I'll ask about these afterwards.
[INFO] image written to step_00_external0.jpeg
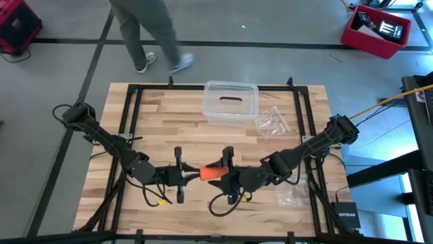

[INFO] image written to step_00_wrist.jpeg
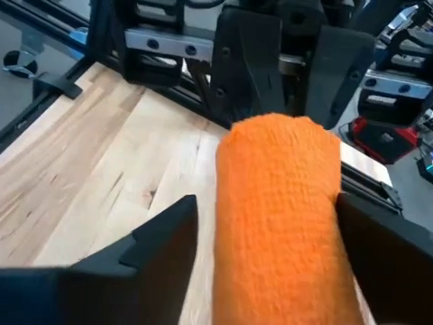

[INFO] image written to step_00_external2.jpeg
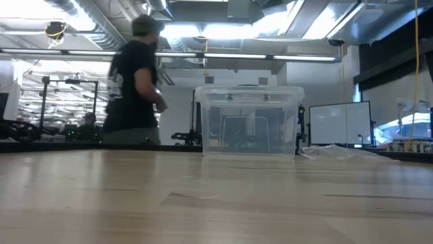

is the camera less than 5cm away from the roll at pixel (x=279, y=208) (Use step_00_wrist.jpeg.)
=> nope
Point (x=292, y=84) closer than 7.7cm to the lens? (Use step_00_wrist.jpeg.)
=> nope
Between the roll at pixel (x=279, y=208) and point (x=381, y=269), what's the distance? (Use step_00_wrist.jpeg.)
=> around 3.2cm
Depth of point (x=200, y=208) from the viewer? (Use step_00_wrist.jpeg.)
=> around 44.7cm
